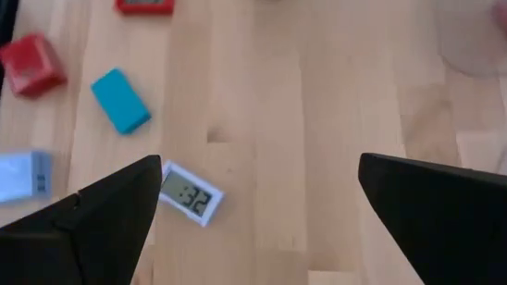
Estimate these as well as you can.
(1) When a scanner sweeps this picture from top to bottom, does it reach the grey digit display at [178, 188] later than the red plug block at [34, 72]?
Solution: Yes.
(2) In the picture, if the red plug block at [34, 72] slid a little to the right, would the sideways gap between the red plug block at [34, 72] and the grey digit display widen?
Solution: No.
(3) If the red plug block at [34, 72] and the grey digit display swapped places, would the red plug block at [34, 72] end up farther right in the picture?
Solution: Yes.
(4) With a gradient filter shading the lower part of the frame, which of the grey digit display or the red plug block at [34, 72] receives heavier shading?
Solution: The grey digit display.
